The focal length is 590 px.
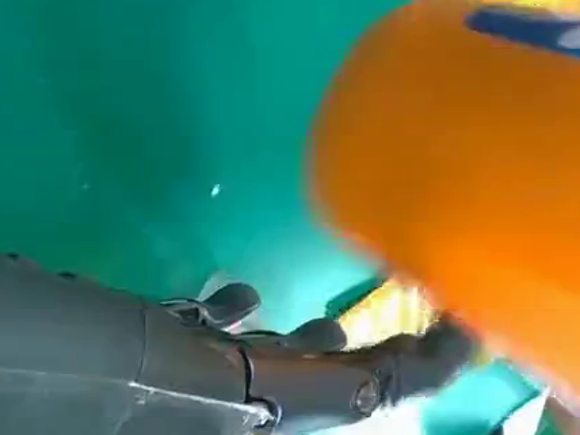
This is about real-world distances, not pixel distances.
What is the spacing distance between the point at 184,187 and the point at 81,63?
0.277 ft

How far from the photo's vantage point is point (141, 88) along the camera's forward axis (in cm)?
25.8

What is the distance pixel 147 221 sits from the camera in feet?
0.993

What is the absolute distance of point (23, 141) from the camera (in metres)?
0.246

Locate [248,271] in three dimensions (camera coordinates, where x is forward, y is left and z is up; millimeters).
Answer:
(364, 25, -33)

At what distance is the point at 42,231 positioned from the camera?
0.905ft

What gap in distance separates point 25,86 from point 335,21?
144 mm

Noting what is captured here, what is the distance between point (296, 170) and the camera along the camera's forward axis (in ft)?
1.095

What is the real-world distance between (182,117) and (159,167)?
28mm

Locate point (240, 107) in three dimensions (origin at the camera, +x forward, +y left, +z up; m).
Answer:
(0.289, 0.024, 0.054)

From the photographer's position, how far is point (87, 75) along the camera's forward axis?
24.2 centimetres

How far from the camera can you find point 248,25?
0.264 m

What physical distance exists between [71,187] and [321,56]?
13.6 centimetres

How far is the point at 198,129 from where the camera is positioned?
0.285 meters

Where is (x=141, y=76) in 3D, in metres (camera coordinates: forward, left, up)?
(0.254, 0.064, 0.061)

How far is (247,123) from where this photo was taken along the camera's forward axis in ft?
0.974
